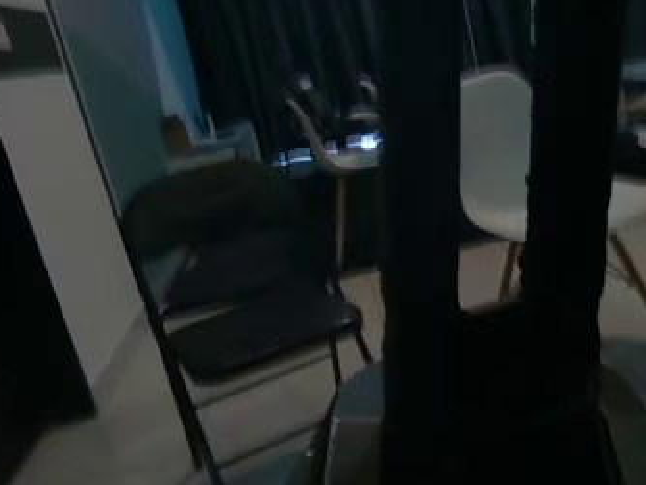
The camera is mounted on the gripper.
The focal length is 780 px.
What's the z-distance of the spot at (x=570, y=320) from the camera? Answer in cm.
approx. 7.7 cm
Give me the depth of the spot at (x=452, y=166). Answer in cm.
approx. 6.9 cm
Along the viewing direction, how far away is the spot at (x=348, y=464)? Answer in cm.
approx. 7.6 cm
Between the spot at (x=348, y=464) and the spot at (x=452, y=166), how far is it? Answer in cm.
approx. 3.0 cm
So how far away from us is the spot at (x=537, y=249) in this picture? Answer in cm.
approx. 7.7 cm
